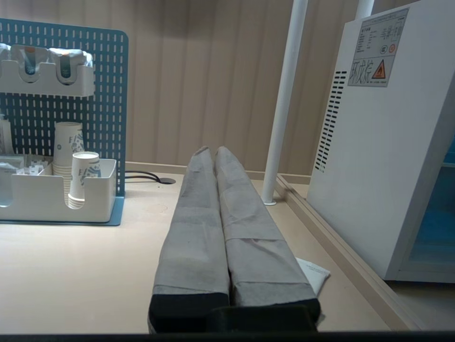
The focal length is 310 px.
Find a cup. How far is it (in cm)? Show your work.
Pixel: (69, 129)
Edges: (67, 167), (70, 122)
Span in pixels = √((70 − 67)² + (167 − 122)²) = 45 px
True span ≈ 9.5 cm
Distance = focal length × true span / span in pixels = 310 × 9.5 / 45 = 65.4 cm
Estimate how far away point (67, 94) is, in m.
0.604
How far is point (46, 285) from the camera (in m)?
0.459
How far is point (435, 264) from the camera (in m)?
0.522
